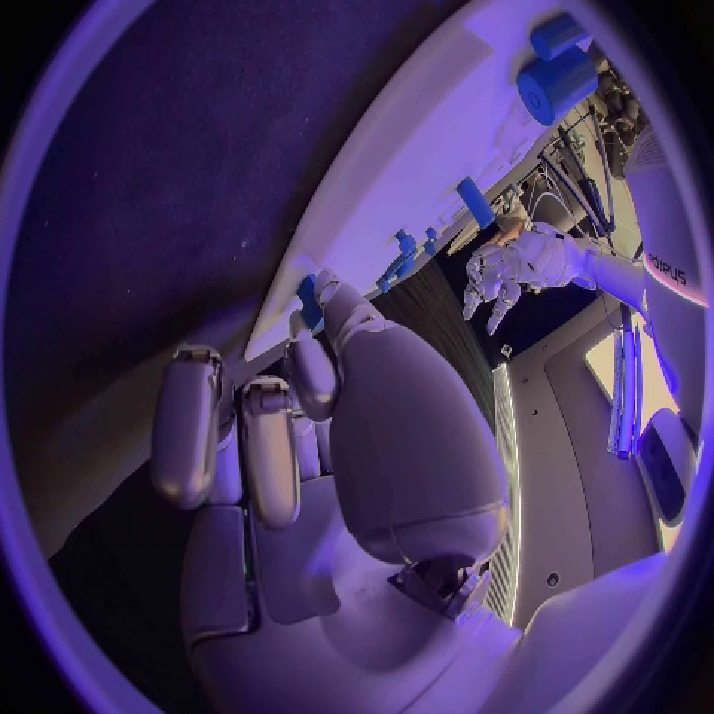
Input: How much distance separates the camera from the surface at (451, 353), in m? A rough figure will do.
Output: It's roughly 1.73 m from the lens.
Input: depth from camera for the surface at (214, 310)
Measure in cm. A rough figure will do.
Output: Roughly 9 cm from the viewpoint.
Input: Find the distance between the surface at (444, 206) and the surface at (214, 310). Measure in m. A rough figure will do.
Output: Estimated: 0.21 m.
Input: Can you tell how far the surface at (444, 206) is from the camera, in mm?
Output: Depth: 168 mm.
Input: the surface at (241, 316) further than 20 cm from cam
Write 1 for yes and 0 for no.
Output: 0
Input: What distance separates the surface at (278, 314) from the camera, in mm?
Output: Somewhere near 147 mm.
